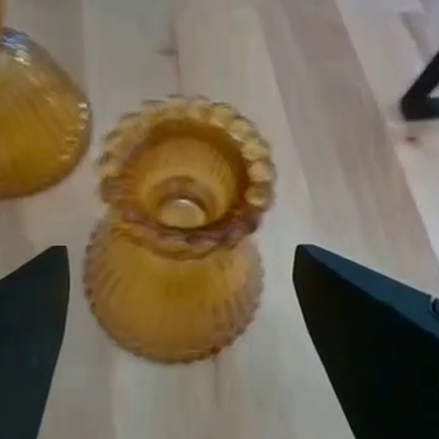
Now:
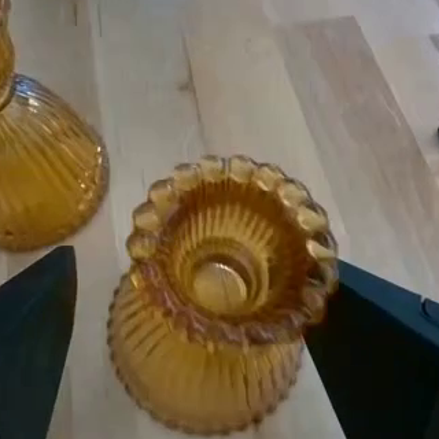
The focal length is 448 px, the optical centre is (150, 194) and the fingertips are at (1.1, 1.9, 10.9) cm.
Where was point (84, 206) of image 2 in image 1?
[67, 158]
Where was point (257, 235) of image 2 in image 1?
[212, 169]
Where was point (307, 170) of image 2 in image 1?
[277, 135]
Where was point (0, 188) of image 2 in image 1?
out of view
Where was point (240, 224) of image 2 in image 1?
[199, 159]
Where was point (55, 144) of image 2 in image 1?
[42, 98]
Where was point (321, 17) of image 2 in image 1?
out of view
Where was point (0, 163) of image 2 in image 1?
out of view
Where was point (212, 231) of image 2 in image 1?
[175, 166]
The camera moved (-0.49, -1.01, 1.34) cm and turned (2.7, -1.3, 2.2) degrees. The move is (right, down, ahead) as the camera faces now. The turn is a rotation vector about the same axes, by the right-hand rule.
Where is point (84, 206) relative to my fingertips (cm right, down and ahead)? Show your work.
Same point in image 1: (67, 158)
Lens distortion: small
With the camera's turn undone = (67, 158) rotated by (-2.7, 1.3, -2.2) degrees = (77, 182)
Parallax in y = 182 - 206 = -24 px
Pixels from centre = 182 - 194 = -12 px
Depth = (focal length * move down - pixels from centre * move ahead) / parallax = (448 * (-1.01) - (-12) * 1.34) / (-24) = (-452.48 - (-16.08)) / (-24) = -436.4 / (-24) = 18.2 cm
Right of the camera = (x - centre x) * depth / focal length = (84 - 150) * 18.2 / 448 = -2.7 cm
Down from the camera = (y - centre y) * depth / focal length = (206 - 194) * 18.2 / 448 = 0.5 cm
Offset = (right, down, depth) - fingertips = (-2.7, 0.5, 18.2) - (1.1, 1.9, 10.9) = (-3.8, -1.4, 7.3) cm
If I closed now, would that point be between the fingertips? no
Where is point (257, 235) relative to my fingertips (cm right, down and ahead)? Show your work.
Same point in image 1: (212, 169)
Lens distortion: small
With the camera's turn undone = (212, 169) rotated by (-2.7, 1.3, -2.2) degrees = (222, 188)
Parallax in y = 188 - 235 = -47 px
Pixels from centre = 188 - 194 = -6 px
Depth = (focal length * move down - pixels from centre * move ahead) / parallax = (448 * (-1.01) - (-6) * 1.34) / (-47) = (-452.48 - (-8.04)) / (-47) = -444.44 / (-47) = 9.5 cm
Right of the camera = (x - centre x) * depth / focal length = (257 - 150) * 9.5 / 448 = 2.3 cm
Down from the camera = (y - centre y) * depth / focal length = (235 - 194) * 9.5 / 448 = 0.9 cm
Offset = (right, down, depth) - fingertips = (2.3, 0.9, 9.5) - (1.1, 1.9, 10.9) = (1.2, -1.0, -1.4) cm
If I closed now, would that point be between the fingertips? maybe
